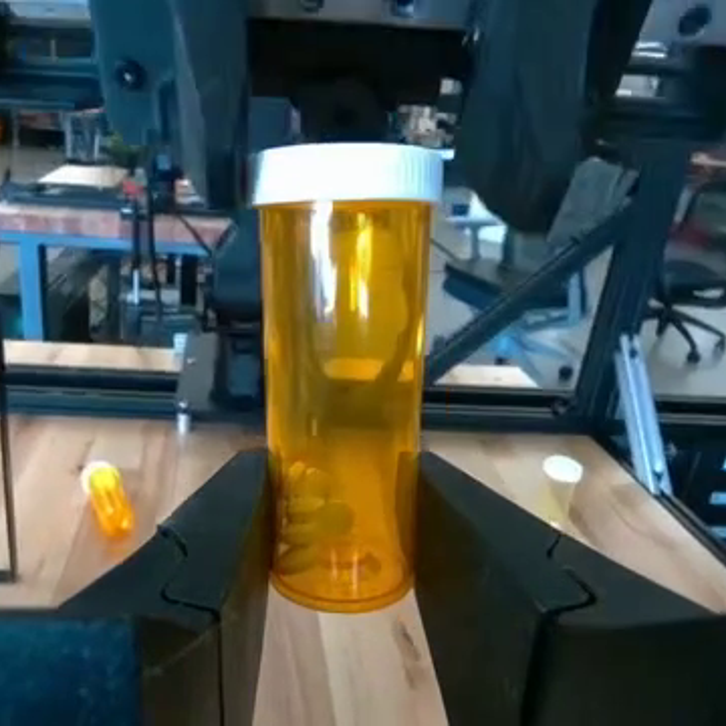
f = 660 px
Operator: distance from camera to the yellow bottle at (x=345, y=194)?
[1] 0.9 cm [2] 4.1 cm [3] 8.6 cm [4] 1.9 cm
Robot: 3
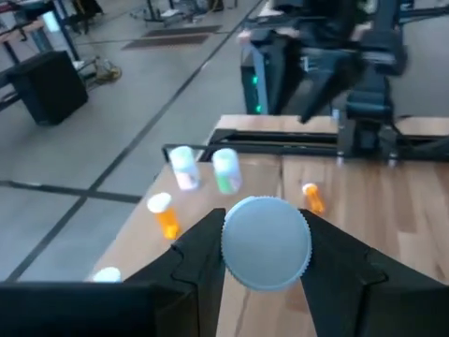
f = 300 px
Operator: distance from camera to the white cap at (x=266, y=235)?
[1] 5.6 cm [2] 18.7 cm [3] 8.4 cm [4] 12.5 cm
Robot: 3
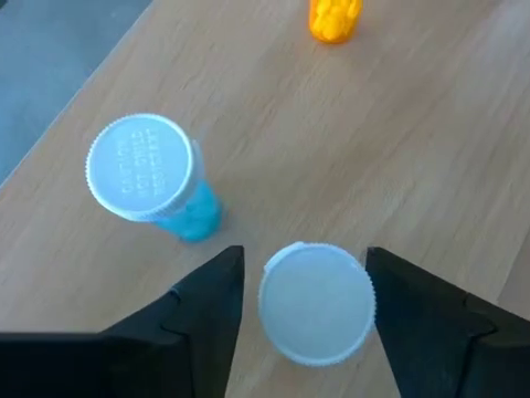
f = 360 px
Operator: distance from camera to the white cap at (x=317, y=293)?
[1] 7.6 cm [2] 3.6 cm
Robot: 1
